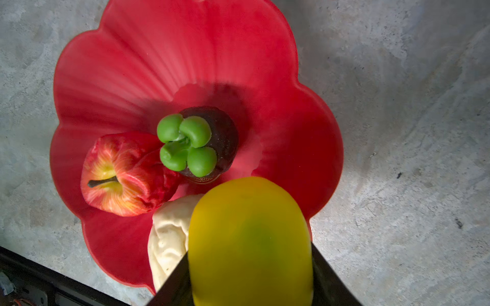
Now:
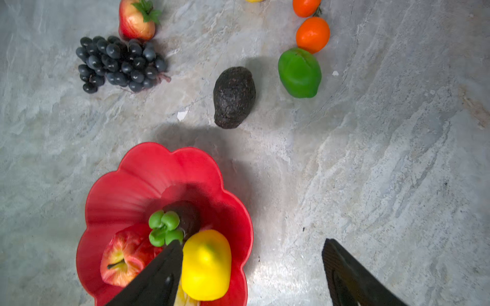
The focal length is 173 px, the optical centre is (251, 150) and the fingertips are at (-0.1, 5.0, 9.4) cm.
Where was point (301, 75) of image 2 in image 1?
out of view
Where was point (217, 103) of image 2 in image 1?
out of view
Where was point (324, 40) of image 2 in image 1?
out of view
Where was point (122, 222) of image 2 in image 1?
[113, 126]
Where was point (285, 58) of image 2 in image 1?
out of view
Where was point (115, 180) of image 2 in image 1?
[95, 50]
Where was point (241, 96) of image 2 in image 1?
out of view
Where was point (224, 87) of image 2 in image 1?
out of view
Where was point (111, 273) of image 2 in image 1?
[99, 194]
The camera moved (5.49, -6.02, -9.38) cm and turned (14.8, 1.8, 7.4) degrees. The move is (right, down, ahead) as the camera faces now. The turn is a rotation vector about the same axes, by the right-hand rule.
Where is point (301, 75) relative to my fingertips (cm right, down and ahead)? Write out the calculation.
In image 1: out of view, so can't triangulate
Depth by eye ~ 21.4 cm
Right of the camera ~ 6.1 cm
Down from the camera ~ -8.8 cm
Offset = (right, down, depth) - fingertips = (6.1, -8.8, 21.4) - (-0.1, 5.0, 9.4) = (6.2, -13.8, 12.0) cm
If I closed now, would that point be between the fingertips? no
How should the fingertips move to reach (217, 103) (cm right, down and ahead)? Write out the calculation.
In image 1: out of view, so can't triangulate
Depth by eye ~ 22.8 cm
Right of the camera ~ -4.5 cm
Down from the camera ~ -5.9 cm
Offset = (right, down, depth) - fingertips = (-4.5, -5.9, 22.8) - (-0.1, 5.0, 9.4) = (-4.4, -10.9, 13.4) cm
If I closed now, would that point be between the fingertips? no
